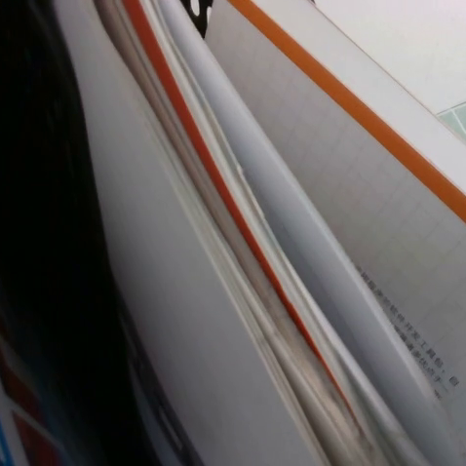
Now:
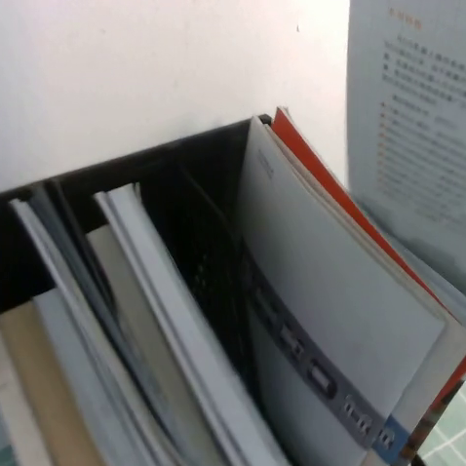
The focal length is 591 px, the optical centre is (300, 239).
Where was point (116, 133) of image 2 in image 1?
out of view
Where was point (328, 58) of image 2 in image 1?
out of view
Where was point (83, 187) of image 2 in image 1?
out of view
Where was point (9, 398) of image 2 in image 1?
out of view
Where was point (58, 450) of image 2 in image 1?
out of view
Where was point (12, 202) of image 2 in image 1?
out of view
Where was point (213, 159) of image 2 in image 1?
out of view
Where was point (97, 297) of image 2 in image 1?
out of view
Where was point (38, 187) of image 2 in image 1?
out of view
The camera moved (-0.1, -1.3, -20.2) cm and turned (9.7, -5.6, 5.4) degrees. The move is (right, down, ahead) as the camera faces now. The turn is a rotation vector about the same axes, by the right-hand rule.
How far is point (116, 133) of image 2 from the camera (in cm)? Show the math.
Same point in image 1: out of view, so can't triangulate
Depth by eye ≈ 41.4 cm
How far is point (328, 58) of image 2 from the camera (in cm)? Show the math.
Same point in image 1: out of view, so can't triangulate
Depth by eye ≈ 51.0 cm
